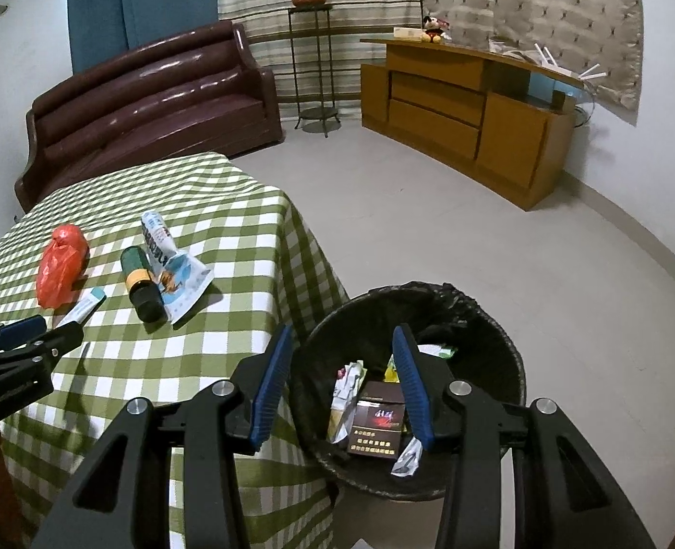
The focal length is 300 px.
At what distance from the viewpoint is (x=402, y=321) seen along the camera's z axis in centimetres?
32.6

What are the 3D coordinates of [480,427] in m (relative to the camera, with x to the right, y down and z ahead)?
(0.035, 0.039, 0.061)

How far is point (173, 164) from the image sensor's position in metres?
0.383

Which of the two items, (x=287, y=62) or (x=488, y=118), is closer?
(x=488, y=118)

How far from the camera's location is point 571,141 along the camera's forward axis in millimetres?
1058

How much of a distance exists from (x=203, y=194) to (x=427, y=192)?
1171 mm

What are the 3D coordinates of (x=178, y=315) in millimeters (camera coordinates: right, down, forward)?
(-94, 25, 158)

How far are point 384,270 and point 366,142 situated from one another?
1.093 meters

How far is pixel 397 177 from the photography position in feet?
4.545

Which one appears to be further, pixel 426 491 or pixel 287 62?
pixel 287 62

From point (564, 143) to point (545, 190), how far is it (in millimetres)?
269

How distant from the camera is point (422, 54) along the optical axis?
3.690ft

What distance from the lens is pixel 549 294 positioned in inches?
32.83

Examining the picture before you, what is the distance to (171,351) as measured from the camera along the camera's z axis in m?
0.145

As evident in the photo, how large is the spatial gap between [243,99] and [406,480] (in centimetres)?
203.8

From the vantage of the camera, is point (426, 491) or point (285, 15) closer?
point (426, 491)

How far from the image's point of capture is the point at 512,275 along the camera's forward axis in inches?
35.72
